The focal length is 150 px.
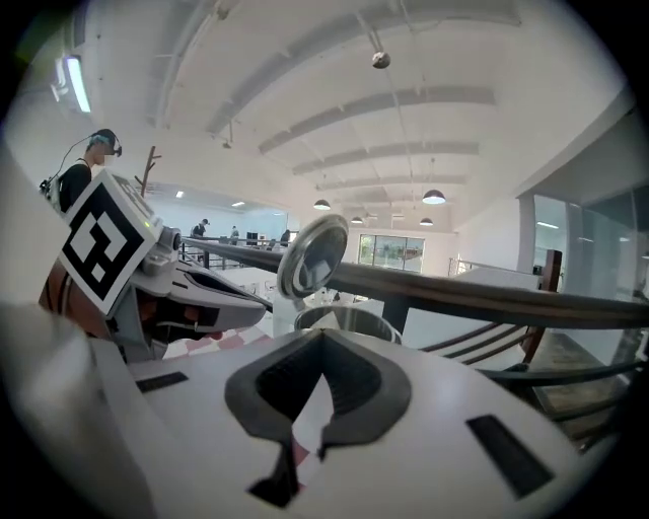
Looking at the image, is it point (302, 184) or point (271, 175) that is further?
point (302, 184)

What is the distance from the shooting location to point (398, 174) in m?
4.449

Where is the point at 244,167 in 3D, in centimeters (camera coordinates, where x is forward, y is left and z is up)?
(374.0, 227.6, 250.6)

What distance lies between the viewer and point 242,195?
12.837 ft

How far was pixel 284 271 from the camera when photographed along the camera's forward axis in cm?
16.3

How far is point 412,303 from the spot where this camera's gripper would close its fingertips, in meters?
0.302

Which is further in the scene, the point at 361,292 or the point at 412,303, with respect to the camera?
the point at 361,292

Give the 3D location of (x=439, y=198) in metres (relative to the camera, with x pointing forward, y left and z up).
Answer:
(2.719, -2.503, 1.227)

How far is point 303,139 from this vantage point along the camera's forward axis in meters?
3.380

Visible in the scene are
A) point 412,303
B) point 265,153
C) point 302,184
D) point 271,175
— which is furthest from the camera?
point 302,184

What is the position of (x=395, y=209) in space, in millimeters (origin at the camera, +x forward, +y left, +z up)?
(5699, -2917, 1845)

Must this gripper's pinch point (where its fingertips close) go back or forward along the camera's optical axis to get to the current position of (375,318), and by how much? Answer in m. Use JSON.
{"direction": "forward", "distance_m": 0.091}

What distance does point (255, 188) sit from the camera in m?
4.143

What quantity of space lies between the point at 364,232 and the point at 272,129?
4839 mm

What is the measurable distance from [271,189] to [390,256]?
496.7 cm

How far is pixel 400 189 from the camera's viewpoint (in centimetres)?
500.7

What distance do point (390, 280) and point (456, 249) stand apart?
6.324 meters

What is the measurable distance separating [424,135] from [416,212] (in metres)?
3.260

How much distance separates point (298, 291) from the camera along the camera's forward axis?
0.196 m

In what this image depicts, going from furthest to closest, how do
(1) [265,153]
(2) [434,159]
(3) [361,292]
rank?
1. (1) [265,153]
2. (2) [434,159]
3. (3) [361,292]

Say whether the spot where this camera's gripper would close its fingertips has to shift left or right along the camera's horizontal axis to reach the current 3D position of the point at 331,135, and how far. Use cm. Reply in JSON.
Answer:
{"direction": "right", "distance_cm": 18.2}

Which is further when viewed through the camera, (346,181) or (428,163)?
(346,181)

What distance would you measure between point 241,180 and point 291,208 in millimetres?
1932

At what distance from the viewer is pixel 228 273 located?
389.2 cm

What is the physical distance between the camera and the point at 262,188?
14.143ft

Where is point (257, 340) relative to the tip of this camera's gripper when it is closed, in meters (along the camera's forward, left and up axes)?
(0.349, 0.222, -0.239)

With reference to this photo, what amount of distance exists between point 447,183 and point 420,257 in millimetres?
2759
